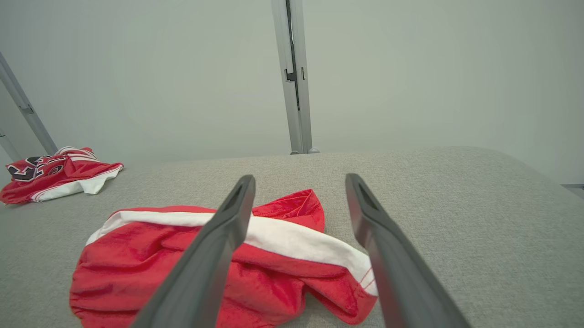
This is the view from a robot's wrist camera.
- the spot at (138,106) distance from lens (centimeters): 75.2
- the spot at (185,282) depth (centimeters): 5.8
- estimated depth of the spot at (468,148) (centimeters): 43.1
- the spot at (49,280) distance from lens (centimeters): 24.3
